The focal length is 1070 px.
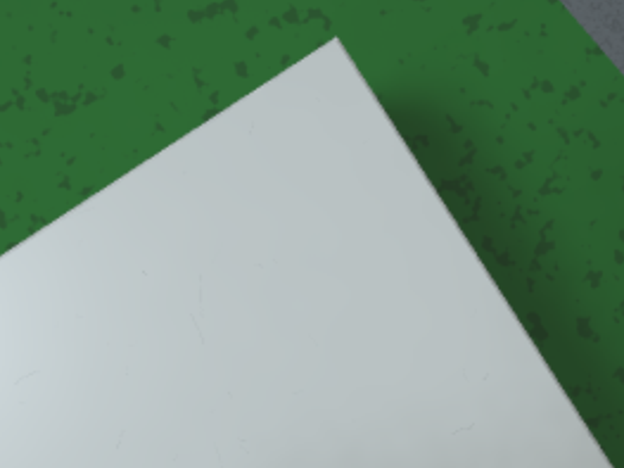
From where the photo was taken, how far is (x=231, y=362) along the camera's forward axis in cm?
23.0

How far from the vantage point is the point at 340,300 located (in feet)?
0.76

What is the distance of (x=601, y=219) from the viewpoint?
12.57 inches

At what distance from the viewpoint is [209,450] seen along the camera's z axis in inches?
9.01

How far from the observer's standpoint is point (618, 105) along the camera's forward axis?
12.66 inches

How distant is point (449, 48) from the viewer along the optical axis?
1.051ft
